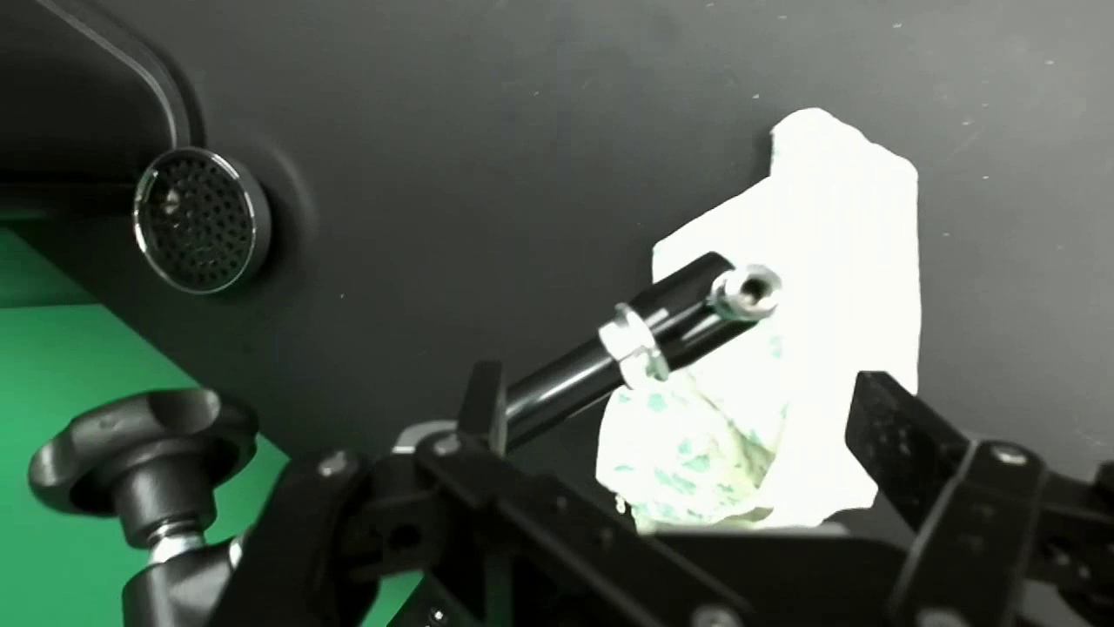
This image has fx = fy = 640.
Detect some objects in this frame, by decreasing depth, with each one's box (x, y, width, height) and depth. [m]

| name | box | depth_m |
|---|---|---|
| round metal strainer | [132, 147, 139, 147] | 0.397 |
| black metal tube | [0, 172, 134, 51] | 0.366 |
| white cloth | [597, 109, 323, 421] | 0.340 |
| black clamp knob | [29, 389, 229, 159] | 0.220 |
| black metal tube | [507, 338, 116, 113] | 0.212 |

